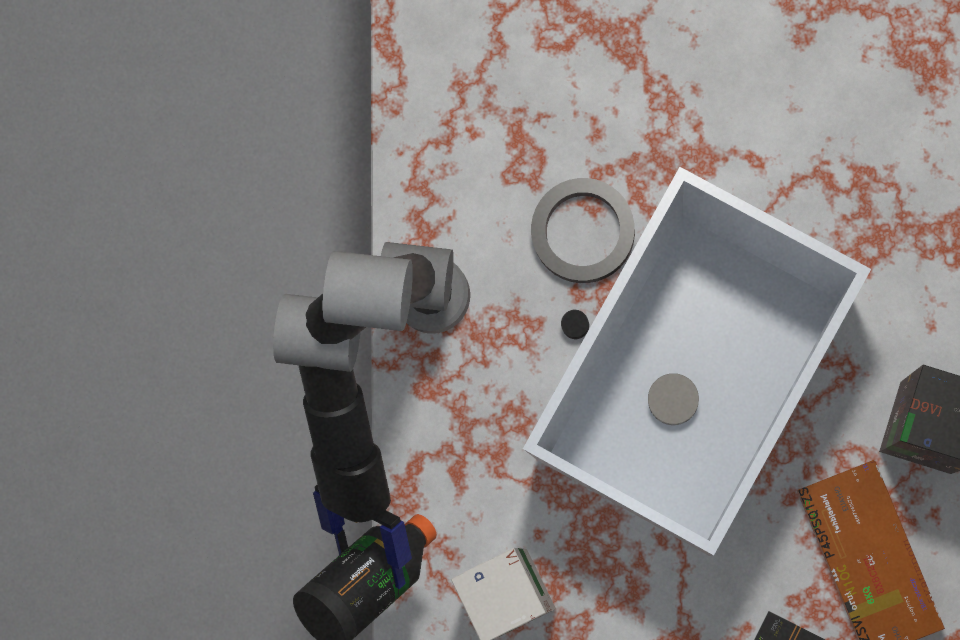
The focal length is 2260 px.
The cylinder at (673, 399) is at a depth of 2.27 m.
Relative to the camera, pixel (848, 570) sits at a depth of 2.24 m.
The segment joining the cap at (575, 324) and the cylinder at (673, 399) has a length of 0.12 m.
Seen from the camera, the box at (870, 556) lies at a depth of 2.24 m.
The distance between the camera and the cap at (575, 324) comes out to 2.29 m.
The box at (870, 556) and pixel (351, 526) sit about 0.91 m from each other.
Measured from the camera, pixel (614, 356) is 2.30 m away.
